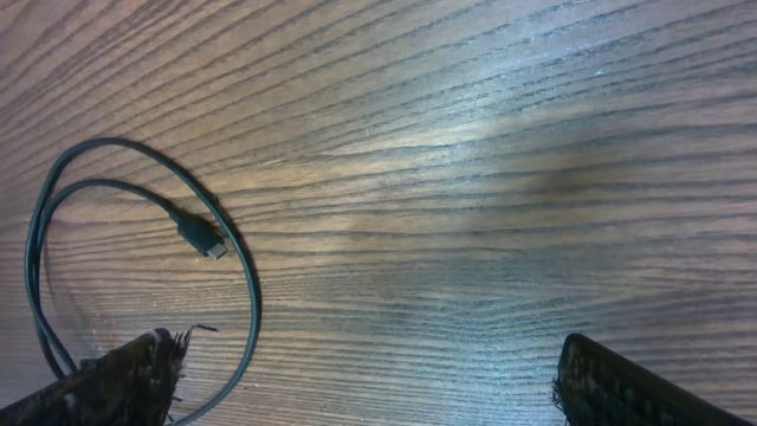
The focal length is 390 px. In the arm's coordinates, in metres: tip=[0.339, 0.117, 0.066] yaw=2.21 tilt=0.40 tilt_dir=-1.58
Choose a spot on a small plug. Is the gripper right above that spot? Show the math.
Small plug: at (195, 228)
Spot straight below the gripper: (432, 260)
Offset right in the picture ~ -0.126 m
Offset up in the picture ~ 0.004 m
Picture right, in the arm's axes = (cos(yaw), sin(yaw)) = (cos(2.21), sin(2.21)) = (-0.597, 0.803)
Picture up, in the arm's axes = (-sin(yaw), cos(yaw)) = (-0.803, -0.597)
Move = offset right * picture right + offset up * picture up = -0.126 * (-0.597, 0.803) + 0.004 * (-0.803, -0.597) = (0.072, -0.104) m
Goal = tip + move = (0.339, 0.117) + (0.072, -0.104) = (0.411, 0.013) m
Length of the move = sqrt(0.072**2 + (-0.104)**2) = 0.126 m
Lined up (within 0.02 m)? 0.126 >= 0.02, so no
